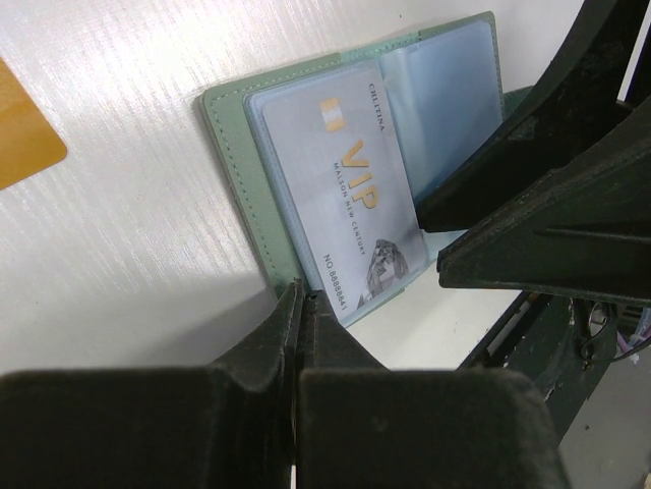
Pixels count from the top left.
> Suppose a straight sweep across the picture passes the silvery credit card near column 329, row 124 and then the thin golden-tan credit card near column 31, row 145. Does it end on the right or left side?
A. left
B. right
A. left
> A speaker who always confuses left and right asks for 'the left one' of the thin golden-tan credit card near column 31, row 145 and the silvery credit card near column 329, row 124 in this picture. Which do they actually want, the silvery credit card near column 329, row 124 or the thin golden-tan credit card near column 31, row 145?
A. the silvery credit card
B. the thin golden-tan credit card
A. the silvery credit card
